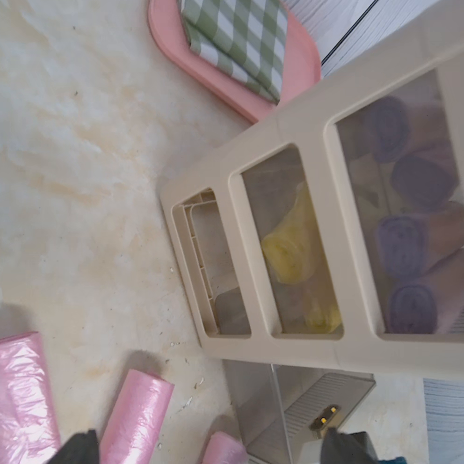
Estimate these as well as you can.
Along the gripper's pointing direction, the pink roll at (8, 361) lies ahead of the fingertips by 2.9 in.
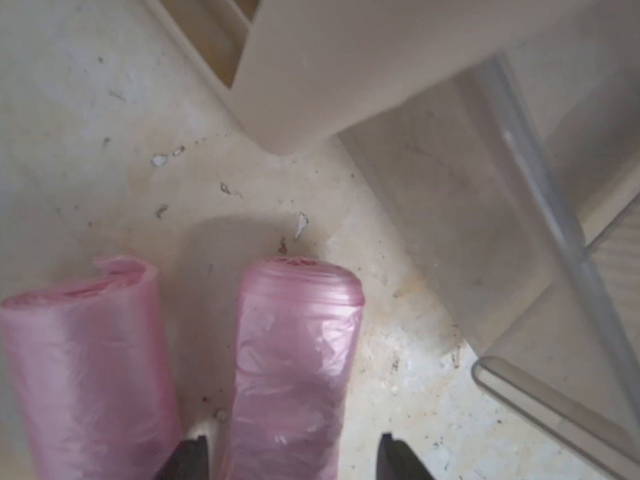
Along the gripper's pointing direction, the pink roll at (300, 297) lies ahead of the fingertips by 0.6 in.
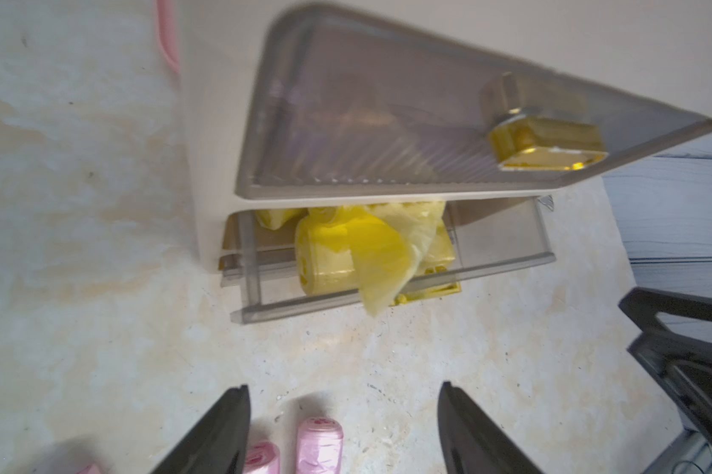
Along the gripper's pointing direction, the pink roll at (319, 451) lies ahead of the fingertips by 2.2 in.
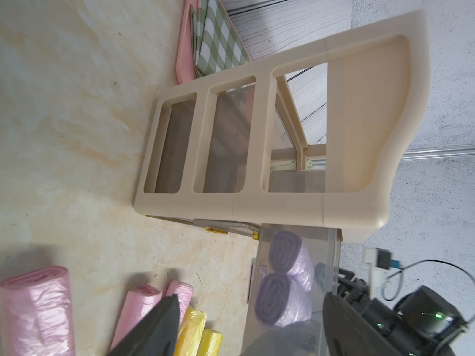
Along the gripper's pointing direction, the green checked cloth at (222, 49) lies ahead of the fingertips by 15.8 in.
